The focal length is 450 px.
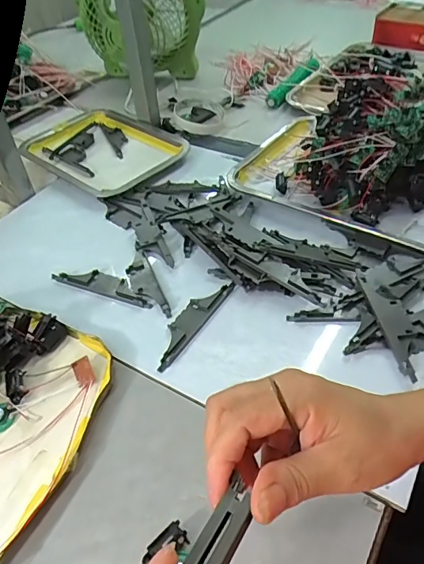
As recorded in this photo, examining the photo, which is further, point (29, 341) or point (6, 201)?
point (6, 201)

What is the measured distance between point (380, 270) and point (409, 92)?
0.729 feet

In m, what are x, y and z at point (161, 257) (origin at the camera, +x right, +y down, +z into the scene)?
(-0.063, -0.031, 0.561)

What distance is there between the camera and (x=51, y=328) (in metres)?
0.48

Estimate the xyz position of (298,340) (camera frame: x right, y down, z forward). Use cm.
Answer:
(8.9, 6.0, 46.3)

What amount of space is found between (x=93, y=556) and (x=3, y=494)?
9.7cm

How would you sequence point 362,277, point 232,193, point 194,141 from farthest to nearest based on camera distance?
point 194,141 > point 232,193 > point 362,277

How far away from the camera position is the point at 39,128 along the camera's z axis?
0.88m

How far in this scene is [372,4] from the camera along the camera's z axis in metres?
1.23

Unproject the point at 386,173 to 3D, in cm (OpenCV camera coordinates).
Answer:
(21.6, -13.5, 55.6)

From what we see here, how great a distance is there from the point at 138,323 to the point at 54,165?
374mm

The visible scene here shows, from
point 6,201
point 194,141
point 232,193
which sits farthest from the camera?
point 194,141

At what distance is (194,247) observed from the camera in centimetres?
56.4

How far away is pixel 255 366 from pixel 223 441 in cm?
23.2

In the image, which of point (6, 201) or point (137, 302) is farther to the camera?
point (6, 201)

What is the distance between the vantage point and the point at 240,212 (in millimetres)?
613

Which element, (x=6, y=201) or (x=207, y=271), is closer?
(x=207, y=271)

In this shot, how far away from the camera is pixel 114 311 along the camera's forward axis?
507mm

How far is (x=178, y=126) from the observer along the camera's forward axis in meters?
0.80

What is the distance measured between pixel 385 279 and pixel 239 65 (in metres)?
0.66

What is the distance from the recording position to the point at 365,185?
0.58 metres

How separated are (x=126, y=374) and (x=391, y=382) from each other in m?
0.26

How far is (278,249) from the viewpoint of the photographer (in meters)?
0.53
